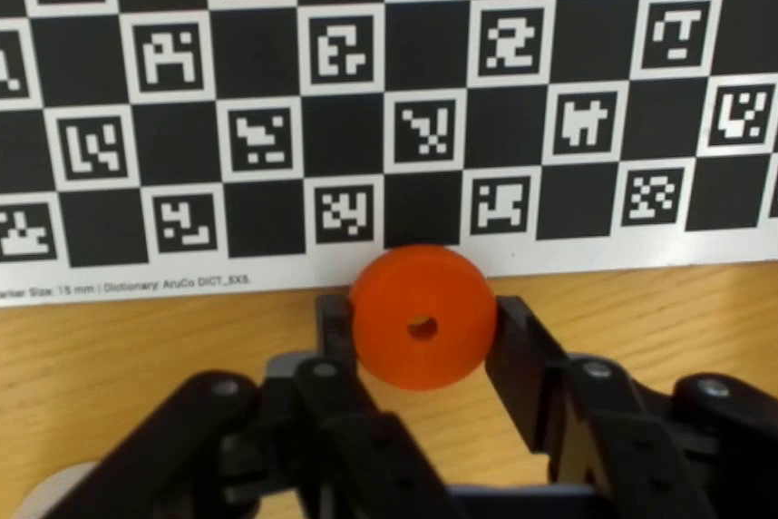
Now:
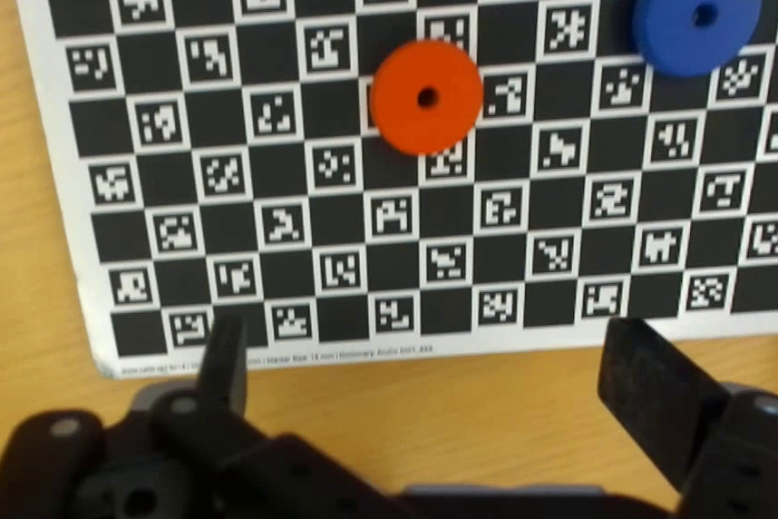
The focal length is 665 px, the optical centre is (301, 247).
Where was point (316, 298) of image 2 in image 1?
[59, 193]
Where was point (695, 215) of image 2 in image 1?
[636, 73]
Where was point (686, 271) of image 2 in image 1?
[623, 164]
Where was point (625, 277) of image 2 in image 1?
[533, 170]
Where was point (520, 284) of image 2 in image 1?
[376, 177]
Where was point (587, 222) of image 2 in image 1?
[474, 79]
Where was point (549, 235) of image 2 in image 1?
[417, 99]
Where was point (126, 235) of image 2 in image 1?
out of view
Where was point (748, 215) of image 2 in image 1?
[712, 76]
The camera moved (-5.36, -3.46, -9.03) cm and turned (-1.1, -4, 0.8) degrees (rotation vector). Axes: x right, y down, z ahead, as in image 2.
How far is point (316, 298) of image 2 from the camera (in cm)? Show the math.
In image 1: (59, 193)
Lens distortion: small
With the camera's turn undone = (59, 193) rotated by (1.1, 4, -0.8) degrees = (109, 184)
Disparity in x = 109 - 316 = -207 px
Pixels from centre = 109 - 301 = -192 px
Depth = (focal length * move right - pixels from centre * move ahead) / disparity = (665 * (-5.36) - (-192) * (-9.03)) / (-207) = (-3564.4 - 1733.76) / (-207) = -5298.16 / (-207) = 25.6 cm
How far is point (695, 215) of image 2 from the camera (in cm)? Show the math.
In image 1: (636, 73)
Lens distortion: small
With the camera's turn undone = (636, 73) rotated by (1.1, 4, -0.8) degrees = (696, 47)
Disparity in y = 47 - 215 = -168 px
Pixels from centre = 47 - 247 = -200 px
Depth = (focal length * move down - pixels from centre * move ahead) / disparity = (665 * (-3.46) - (-200) * (-9.03)) / (-168) = (-2300.9 - 1806) / (-168) = -4106.9 / (-168) = 24.4 cm
